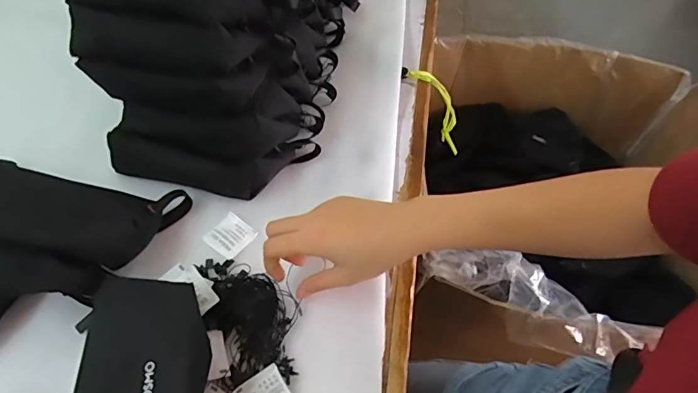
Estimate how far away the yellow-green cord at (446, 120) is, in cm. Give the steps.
Edges: (401, 68), (457, 154)
Actual span ≈ 14.8 cm
Span in pixels = √((457 − 401)² + (154 − 68)²) = 103 px
Focal length ≈ 470 px
Distance from the camera = focal length × actual span / span in pixels = 470 × 14.8 / 103 = 67.5 cm
